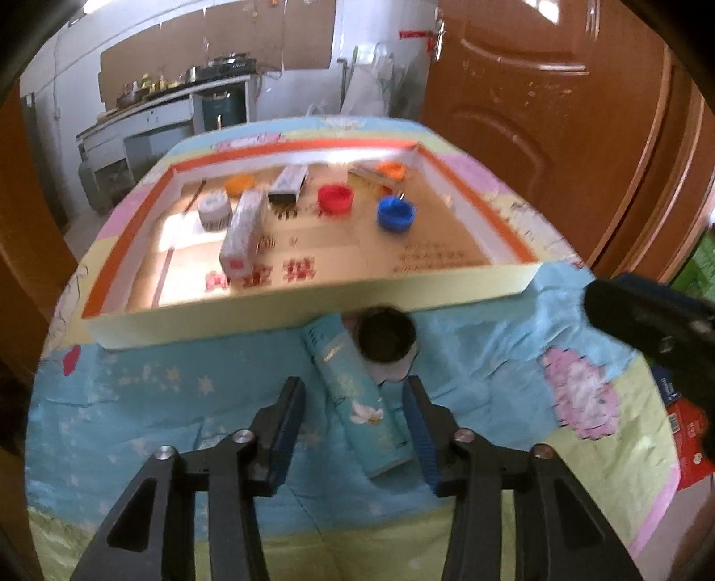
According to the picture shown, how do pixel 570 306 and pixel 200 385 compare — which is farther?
pixel 570 306

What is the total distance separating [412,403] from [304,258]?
121 mm

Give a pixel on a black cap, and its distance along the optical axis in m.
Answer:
(386, 333), 0.142 m

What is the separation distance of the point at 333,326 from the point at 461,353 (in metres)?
0.073

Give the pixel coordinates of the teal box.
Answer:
(357, 402)

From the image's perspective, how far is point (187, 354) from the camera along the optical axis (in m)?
0.132

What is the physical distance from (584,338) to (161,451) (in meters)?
0.262

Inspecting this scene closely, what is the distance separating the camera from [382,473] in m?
0.105

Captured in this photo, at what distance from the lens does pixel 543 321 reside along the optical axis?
0.165m

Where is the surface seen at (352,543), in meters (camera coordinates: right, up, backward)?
(-0.001, -0.097, -0.085)

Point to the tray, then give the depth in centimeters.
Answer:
(312,308), 13.9 centimeters

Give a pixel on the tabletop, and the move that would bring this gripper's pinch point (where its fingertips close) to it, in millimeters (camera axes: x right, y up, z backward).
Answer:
[156, 389], offset (-108, -7, 14)

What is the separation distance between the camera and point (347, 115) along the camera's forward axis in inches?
47.61

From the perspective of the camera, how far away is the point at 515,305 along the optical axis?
0.559ft

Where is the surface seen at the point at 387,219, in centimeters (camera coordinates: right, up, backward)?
(2.5, 7.1, -20.0)

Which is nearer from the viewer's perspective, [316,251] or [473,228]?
[316,251]

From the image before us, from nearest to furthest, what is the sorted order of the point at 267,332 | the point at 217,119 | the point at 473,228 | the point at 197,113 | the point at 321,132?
the point at 267,332, the point at 473,228, the point at 321,132, the point at 197,113, the point at 217,119

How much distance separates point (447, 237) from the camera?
8.32 inches

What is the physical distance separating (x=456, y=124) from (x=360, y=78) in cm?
78.8

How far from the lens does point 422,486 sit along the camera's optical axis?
0.102 m

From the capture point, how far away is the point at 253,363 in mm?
134
